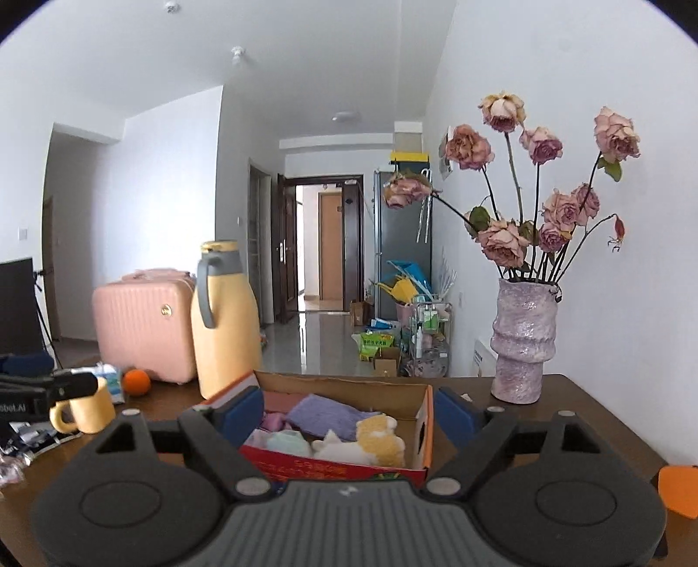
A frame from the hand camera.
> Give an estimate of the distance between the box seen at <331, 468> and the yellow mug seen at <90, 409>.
around 0.45 metres
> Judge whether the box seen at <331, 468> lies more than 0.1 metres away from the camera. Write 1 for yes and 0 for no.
1
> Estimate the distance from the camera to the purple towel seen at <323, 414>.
around 0.49 metres
